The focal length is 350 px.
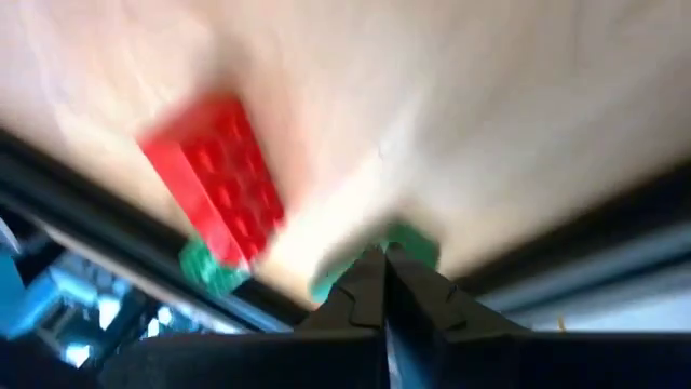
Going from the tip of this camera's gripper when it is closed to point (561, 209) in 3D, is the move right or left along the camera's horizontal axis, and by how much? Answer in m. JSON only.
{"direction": "right", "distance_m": 0.056}

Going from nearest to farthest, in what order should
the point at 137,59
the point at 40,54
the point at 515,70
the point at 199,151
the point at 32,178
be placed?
the point at 515,70 < the point at 199,151 < the point at 137,59 < the point at 40,54 < the point at 32,178

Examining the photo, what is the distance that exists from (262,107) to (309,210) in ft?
0.176

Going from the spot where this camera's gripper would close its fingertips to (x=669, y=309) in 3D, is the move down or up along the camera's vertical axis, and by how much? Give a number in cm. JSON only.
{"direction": "down", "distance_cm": 1.8}

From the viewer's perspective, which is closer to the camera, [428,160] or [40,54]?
[428,160]

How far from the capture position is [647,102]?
0.258ft

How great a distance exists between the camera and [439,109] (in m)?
0.100

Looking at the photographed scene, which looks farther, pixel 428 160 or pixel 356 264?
pixel 428 160

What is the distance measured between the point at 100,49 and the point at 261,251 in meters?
0.103

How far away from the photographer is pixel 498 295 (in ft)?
0.401

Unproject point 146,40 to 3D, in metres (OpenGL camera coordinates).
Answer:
(-0.072, 0.056, -0.125)

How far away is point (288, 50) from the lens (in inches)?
4.16

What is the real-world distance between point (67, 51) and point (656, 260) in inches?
8.64

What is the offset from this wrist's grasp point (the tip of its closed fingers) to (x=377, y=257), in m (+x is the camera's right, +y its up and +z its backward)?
(-0.002, 0.002, 0.017)

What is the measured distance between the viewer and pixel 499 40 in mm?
81

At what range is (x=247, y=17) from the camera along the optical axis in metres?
0.103

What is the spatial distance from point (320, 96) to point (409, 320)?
0.244 feet

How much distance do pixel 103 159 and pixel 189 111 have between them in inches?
5.07

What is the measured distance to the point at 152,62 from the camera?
132 millimetres

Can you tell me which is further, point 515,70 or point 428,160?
point 428,160

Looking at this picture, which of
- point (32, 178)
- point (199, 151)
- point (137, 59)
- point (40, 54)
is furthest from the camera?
point (32, 178)

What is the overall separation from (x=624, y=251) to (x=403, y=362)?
0.210 ft

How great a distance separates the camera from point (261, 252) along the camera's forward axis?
0.149 meters

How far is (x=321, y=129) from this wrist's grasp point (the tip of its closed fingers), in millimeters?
49

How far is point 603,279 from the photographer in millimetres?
98

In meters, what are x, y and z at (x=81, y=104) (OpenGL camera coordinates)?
(-0.132, 0.046, -0.173)

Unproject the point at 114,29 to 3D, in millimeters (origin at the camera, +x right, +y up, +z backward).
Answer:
(-85, 61, -127)
